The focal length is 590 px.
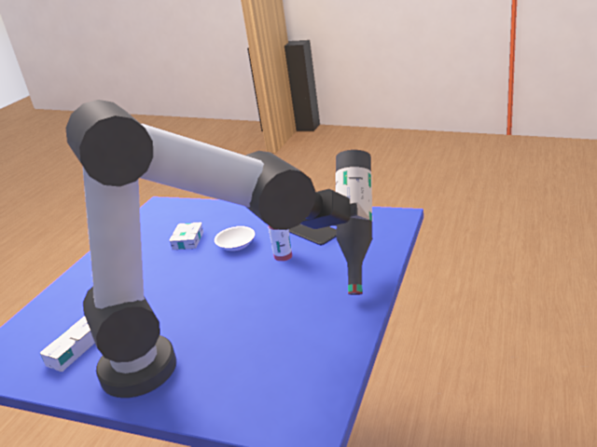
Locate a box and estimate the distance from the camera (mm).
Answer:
(187, 237), 1489 mm

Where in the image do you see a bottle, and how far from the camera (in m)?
(356, 229), 1.194 m

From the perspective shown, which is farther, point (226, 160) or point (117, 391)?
point (117, 391)

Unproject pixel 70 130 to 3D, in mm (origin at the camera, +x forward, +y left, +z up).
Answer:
(915, 354, 144)

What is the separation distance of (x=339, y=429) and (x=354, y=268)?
35.8cm

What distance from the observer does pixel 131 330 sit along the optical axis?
1.003m

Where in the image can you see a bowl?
(234, 238)

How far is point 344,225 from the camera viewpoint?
120.4cm

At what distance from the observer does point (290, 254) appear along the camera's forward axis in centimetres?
138.7

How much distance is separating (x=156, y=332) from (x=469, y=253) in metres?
1.893

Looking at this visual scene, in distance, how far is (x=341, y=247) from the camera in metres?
1.212

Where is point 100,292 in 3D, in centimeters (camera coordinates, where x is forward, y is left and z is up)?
(98.9, 33.2, -11.6)

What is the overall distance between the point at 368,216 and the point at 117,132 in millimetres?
552

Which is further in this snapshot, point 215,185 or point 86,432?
point 86,432

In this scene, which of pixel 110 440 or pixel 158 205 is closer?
pixel 158 205

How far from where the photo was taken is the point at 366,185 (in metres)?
1.229

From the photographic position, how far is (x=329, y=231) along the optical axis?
146.1cm

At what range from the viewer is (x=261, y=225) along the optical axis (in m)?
1.551

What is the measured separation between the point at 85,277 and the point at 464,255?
1.725 metres

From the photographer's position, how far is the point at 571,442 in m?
1.709
